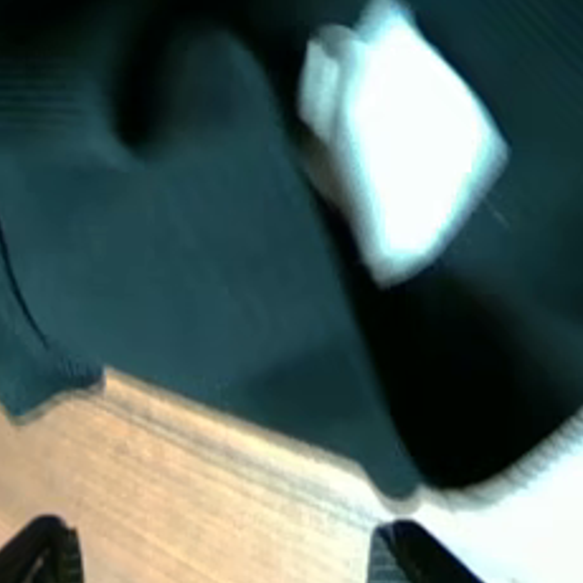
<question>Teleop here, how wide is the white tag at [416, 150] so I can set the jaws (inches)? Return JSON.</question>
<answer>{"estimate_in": 1.1}</answer>
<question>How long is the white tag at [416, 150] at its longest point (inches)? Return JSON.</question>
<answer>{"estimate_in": 1.6}</answer>
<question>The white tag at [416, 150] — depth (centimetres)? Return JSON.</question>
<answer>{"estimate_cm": 13.6}</answer>
